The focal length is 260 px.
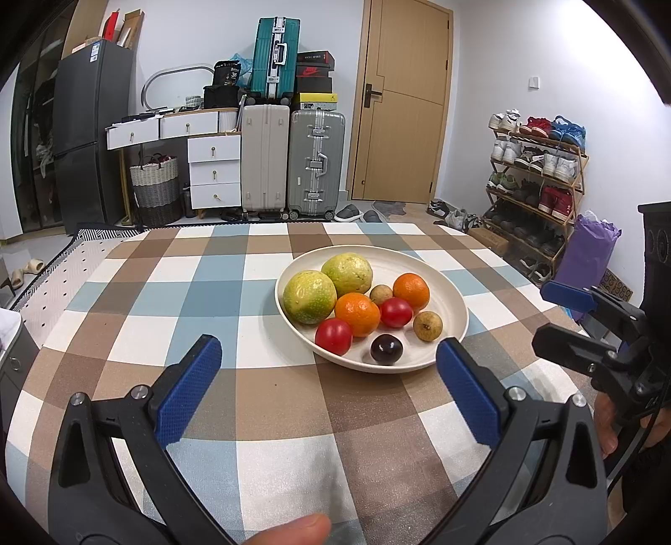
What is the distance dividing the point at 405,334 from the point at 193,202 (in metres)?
1.901

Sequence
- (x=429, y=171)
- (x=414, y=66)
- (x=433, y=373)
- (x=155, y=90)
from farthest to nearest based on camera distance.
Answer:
(x=429, y=171) > (x=414, y=66) > (x=155, y=90) > (x=433, y=373)

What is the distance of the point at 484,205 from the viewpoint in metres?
2.030

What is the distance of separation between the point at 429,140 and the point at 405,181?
1.754 ft

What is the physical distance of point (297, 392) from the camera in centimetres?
20.3

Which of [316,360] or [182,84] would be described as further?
[182,84]

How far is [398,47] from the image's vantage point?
177.9 cm

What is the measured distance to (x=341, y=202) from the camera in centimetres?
241.1

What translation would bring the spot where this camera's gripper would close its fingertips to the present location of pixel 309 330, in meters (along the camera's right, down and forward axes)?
(-0.020, 0.035, 0.133)

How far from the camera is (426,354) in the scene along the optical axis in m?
0.242

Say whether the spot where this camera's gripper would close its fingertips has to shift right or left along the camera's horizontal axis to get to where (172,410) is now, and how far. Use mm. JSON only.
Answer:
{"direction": "left", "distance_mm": 49}

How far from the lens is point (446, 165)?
2509 millimetres

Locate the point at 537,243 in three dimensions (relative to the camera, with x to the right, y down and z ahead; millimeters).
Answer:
(1372, -130, 1282)

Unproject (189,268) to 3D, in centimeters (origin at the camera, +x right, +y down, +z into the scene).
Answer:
(-21.1, 0.7, 35.2)

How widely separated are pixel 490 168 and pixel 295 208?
1.765 meters

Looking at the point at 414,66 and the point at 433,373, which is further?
the point at 414,66

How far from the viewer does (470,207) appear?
2.212m

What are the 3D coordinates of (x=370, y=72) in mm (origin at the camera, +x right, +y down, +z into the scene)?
(389, -1780, 1896)

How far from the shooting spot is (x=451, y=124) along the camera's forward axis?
227.9 centimetres

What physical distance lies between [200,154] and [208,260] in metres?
1.570

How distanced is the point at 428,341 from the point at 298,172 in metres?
1.646

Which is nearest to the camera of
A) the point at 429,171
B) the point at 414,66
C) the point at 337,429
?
the point at 337,429

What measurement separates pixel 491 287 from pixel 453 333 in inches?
7.55

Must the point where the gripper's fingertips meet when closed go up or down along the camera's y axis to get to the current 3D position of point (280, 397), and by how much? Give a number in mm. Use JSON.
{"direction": "down", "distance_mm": 79}

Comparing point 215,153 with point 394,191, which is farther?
point 394,191

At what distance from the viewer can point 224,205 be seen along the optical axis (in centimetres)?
177.6

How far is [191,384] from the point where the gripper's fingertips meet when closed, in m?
0.074
